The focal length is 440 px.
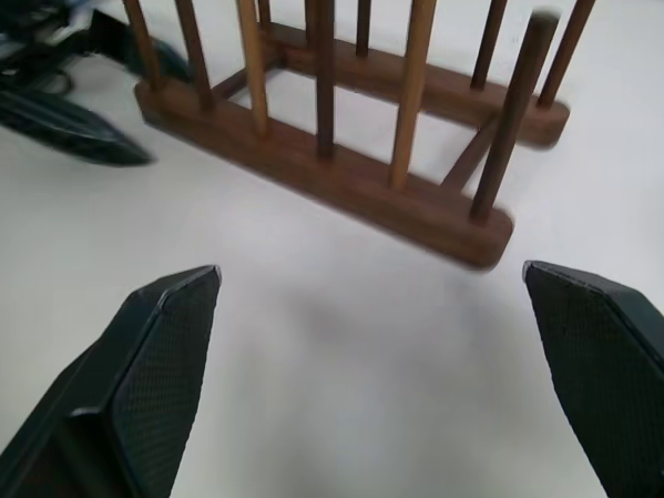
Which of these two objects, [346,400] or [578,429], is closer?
[578,429]

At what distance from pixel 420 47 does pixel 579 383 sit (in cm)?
11.4

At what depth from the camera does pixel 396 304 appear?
0.565 feet

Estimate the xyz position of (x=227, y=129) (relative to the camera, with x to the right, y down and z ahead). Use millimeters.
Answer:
(-53, -61, 223)

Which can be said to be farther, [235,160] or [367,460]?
[235,160]

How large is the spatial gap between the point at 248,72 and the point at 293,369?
0.129 meters

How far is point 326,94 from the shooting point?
7.06 inches

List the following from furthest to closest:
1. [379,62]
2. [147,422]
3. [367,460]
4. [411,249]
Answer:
[379,62], [411,249], [367,460], [147,422]

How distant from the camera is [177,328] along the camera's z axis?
7.7 centimetres

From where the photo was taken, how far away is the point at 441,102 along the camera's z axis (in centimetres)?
25.5

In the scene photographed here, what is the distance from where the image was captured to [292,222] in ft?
0.664

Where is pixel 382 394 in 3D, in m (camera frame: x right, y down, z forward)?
(0.017, 0.049, 0.148)

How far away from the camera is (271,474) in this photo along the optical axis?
0.429ft

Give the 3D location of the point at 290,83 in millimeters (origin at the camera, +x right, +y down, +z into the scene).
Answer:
(-27, -109, 289)

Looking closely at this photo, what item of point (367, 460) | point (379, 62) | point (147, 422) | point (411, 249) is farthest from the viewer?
point (379, 62)

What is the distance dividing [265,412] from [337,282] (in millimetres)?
60

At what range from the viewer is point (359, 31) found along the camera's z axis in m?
0.262

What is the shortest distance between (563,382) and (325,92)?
13.8cm

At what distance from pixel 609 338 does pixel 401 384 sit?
0.087 metres

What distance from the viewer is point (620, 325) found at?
0.071m

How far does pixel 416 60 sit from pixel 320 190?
0.077 metres

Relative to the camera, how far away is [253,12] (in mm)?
174
